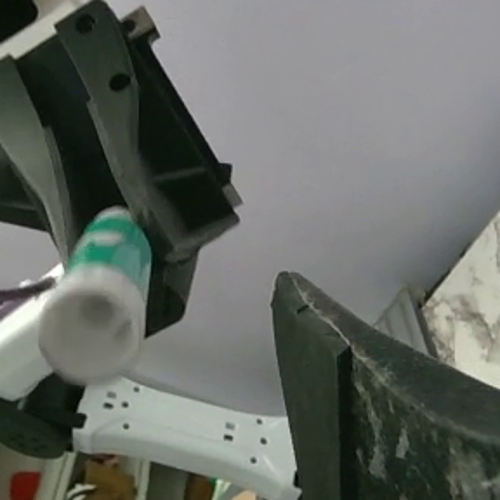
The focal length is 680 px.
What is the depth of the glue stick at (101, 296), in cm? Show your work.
True size ~ 1.8 cm
Edge pixels: (51, 292), (145, 300)
Size in the image = sqrt((145 - 51)**2 + (300 - 292)**2) = 94 px
Depth = focal length * true size / size in the image = 680 * 1.8 / 94 = 13.0 cm
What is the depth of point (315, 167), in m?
0.770
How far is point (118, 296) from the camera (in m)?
0.124
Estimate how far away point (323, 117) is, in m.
0.739
